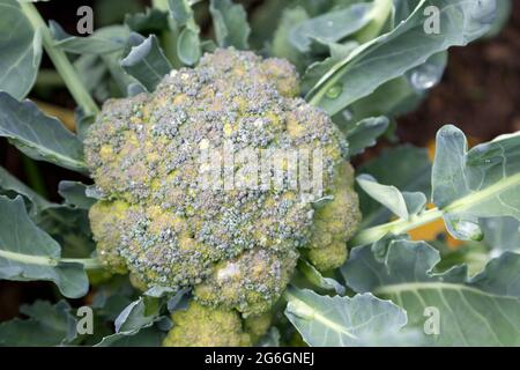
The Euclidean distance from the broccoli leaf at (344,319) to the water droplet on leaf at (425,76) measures 16.8 centimeters.
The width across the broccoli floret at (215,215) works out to 14.7 centimeters.
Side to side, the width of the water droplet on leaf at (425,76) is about 1.5 centimeters.
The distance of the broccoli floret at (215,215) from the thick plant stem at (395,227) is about 10.4 centimeters.
